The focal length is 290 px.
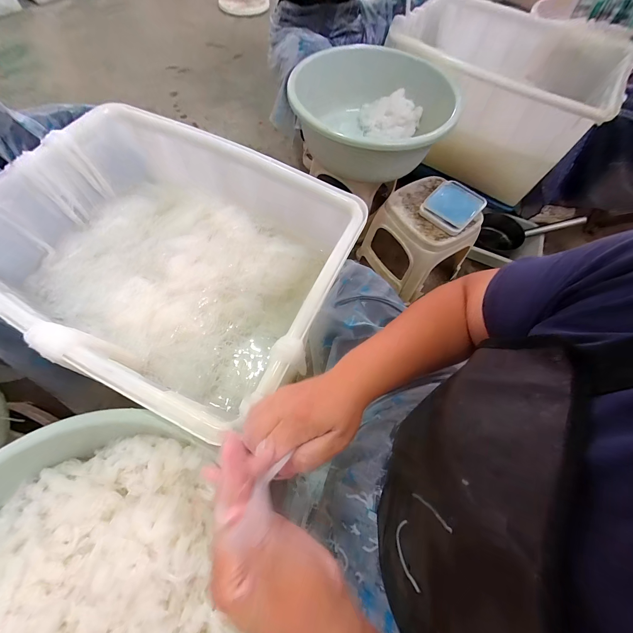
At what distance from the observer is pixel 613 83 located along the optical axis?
1.01 meters

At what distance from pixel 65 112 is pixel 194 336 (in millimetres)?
589

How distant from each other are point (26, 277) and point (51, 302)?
7.7 centimetres

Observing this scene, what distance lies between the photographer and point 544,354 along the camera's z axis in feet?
0.66

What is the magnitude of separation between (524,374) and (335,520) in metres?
0.39

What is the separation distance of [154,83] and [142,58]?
4.52 inches

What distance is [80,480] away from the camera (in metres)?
0.42

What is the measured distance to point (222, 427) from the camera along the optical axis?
0.39m

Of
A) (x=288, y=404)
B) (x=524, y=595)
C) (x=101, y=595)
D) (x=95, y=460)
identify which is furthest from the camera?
(x=95, y=460)

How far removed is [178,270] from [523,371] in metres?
0.65

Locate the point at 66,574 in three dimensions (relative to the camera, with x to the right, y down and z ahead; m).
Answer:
(-0.308, 0.318, 0.356)

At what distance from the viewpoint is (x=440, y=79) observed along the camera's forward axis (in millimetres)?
853

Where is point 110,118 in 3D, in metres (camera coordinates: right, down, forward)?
(-0.463, -0.445, 0.648)

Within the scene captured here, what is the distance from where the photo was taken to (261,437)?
0.26 m

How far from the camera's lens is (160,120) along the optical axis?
0.63m

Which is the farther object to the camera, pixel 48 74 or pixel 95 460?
pixel 48 74

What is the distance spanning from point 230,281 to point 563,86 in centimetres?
150.8

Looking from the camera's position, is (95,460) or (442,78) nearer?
(95,460)

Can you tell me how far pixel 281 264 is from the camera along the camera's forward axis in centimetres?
68.8

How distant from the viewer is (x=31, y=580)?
347 mm

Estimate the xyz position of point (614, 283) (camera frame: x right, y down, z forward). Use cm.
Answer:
(20.0, -2.2, 19.3)

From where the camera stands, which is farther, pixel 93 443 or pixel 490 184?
pixel 490 184

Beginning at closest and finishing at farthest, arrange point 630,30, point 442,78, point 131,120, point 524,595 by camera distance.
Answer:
point 524,595
point 131,120
point 442,78
point 630,30
